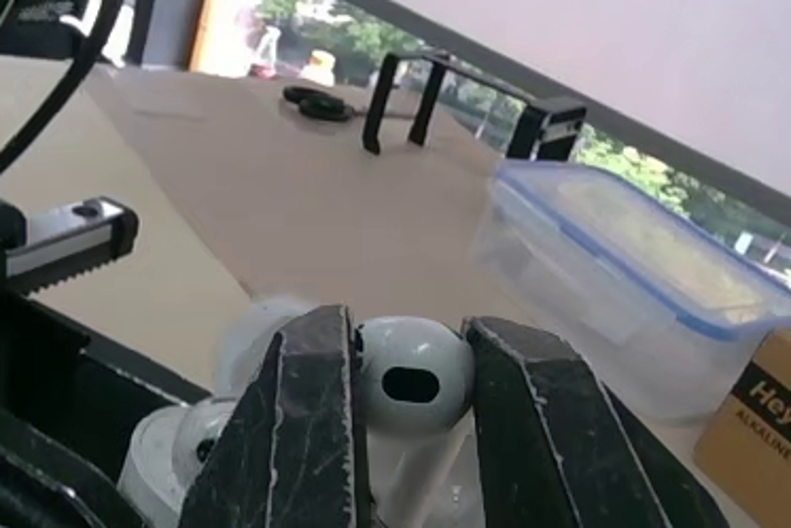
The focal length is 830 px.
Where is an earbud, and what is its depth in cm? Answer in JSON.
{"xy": [412, 359], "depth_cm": 9.3}
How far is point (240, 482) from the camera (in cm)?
6.6
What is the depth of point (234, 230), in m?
0.500
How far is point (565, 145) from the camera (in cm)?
66.3
